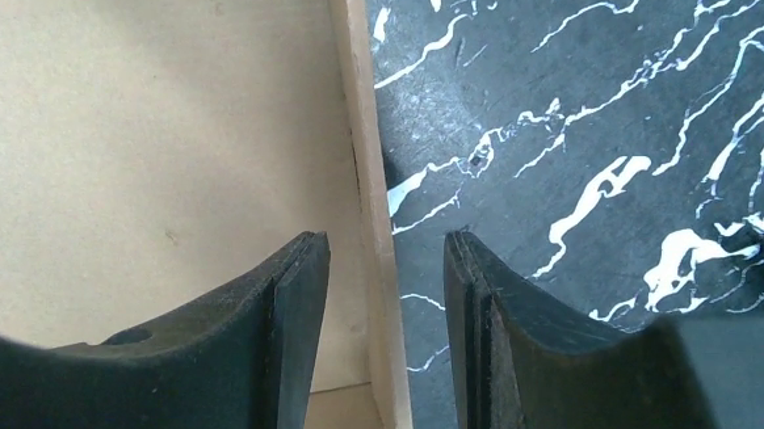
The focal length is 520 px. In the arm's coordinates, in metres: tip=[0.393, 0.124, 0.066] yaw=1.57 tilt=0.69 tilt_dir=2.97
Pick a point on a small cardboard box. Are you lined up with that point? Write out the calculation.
Small cardboard box: at (183, 117)
Spot straight below the gripper: (382, 240)
Gap right in the image ≈ -0.063 m
Gap up in the image ≈ 0.032 m
Image right, in the arm's axes = (cos(yaw), sin(yaw)) = (cos(1.57), sin(1.57)) = (0.001, 1.000)
Image up, in the arm's axes = (-sin(yaw), cos(yaw)) = (-1.000, 0.001)
Move = gap right × image right + gap up × image up = -0.063 × (0.001, 1.000) + 0.032 × (-1.000, 0.001) = (-0.032, -0.063) m
Goal = tip + move = (0.393, 0.124) + (-0.032, -0.063) = (0.361, 0.061) m
Length of the move = √((-0.032)² + (-0.063)²) = 0.071 m
Lined up (within 0.02 m)? 0.071 ≥ 0.02, so no
